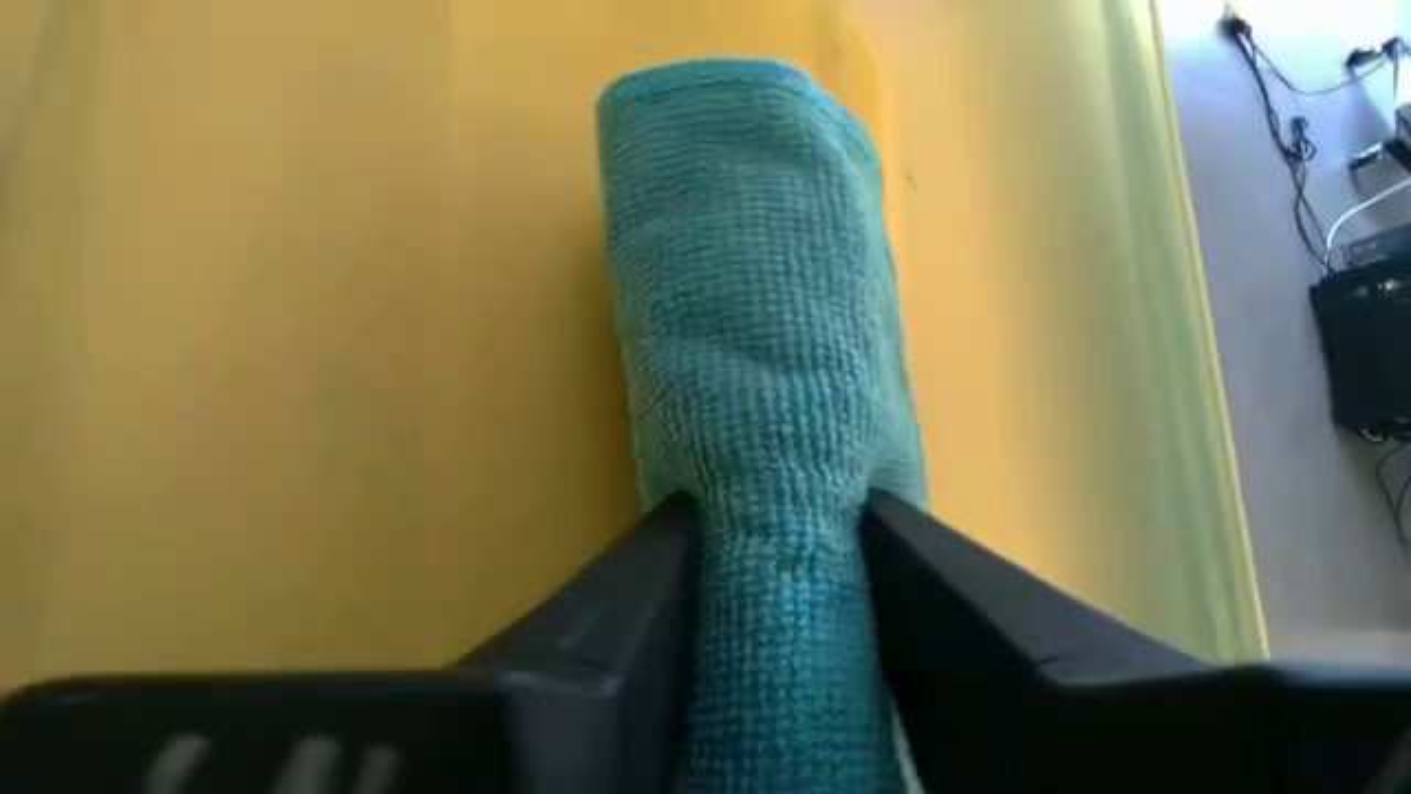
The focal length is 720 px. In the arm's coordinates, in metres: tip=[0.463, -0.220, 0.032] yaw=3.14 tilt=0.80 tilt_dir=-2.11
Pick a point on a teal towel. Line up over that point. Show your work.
Teal towel: at (759, 331)
Going straight down, the gripper lands at: (779, 523)
Error right in the picture ≈ -0.013 m
Error up in the picture ≈ 0.022 m
Picture right, in the arm's axes = (cos(yaw), sin(yaw)) = (cos(3.14), sin(3.14)) = (-1.000, 0.002)
Picture up, in the arm's axes = (-sin(yaw), cos(yaw)) = (-0.002, -1.000)
Move = error right · picture right + error up · picture up = -0.013 · (-1.000, 0.002) + 0.022 · (-0.002, -1.000) = (0.013, -0.022) m
Goal = tip + move = (0.463, -0.220) + (0.013, -0.022) = (0.476, -0.242) m
Distance to move = √(0.013² + (-0.022)²) = 0.026 m
Already lined up (within 0.02 m)? 0.026 ≥ 0.02, so no
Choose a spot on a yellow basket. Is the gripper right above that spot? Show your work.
Yellow basket: at (309, 331)
Going straight down, the gripper lands at: (779, 523)
Error right in the picture ≈ -0.068 m
Error up in the picture ≈ 0.030 m
Picture right, in the arm's axes = (cos(yaw), sin(yaw)) = (cos(3.14), sin(3.14)) = (-1.000, 0.002)
Picture up, in the arm's axes = (-sin(yaw), cos(yaw)) = (-0.002, -1.000)
Move = error right · picture right + error up · picture up = -0.068 · (-1.000, 0.002) + 0.030 · (-0.002, -1.000) = (0.068, -0.030) m
Goal = tip + move = (0.463, -0.220) + (0.068, -0.030) = (0.531, -0.250) m
Distance to move = √(0.068² + (-0.030)²) = 0.074 m
Lined up (within 0.02 m)? 0.074 ≥ 0.02, so no
